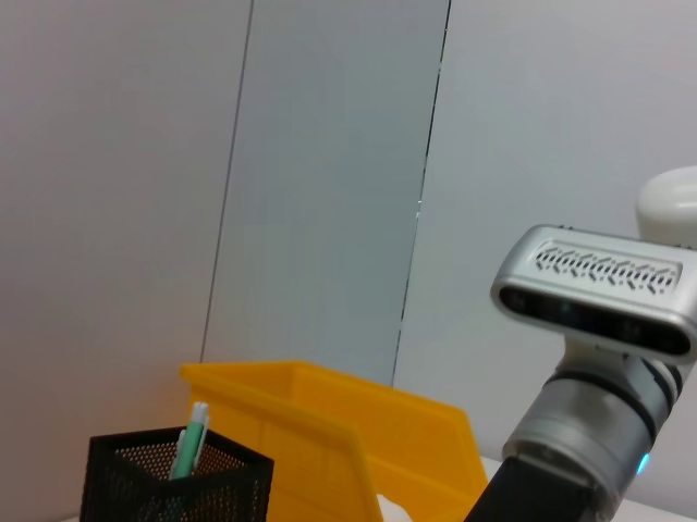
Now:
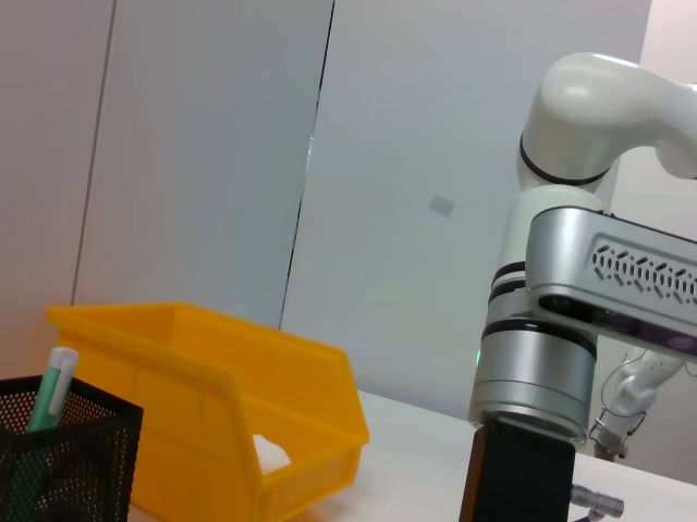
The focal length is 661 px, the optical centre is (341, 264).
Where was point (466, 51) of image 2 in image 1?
[577, 108]
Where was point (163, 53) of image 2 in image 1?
[284, 128]
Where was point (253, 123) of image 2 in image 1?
[364, 188]
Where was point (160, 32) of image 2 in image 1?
[281, 108]
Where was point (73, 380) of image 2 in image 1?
[208, 432]
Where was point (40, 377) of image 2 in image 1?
[179, 429]
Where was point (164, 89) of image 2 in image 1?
[285, 160]
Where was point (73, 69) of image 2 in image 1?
[206, 145]
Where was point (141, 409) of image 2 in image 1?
[272, 461]
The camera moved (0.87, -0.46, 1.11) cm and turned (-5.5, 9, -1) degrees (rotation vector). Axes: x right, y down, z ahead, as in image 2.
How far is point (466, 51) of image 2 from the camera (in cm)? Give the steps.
Same point in image 1: (577, 108)
Lens distortion: small
With the camera's turn undone = (577, 108) rotated by (5.5, -9, 1) degrees = (473, 51)
Parallax in x = 473 - 466 = 7 px, too small to triangulate
Depth: about 86.7 cm
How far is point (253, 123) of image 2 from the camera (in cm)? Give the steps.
Same point in image 1: (364, 188)
Lens distortion: small
With the camera's turn undone = (364, 188) rotated by (5.5, -9, 1) degrees = (261, 121)
Parallax in x = 261 - 253 = 8 px, too small to triangulate
Depth: about 78.5 cm
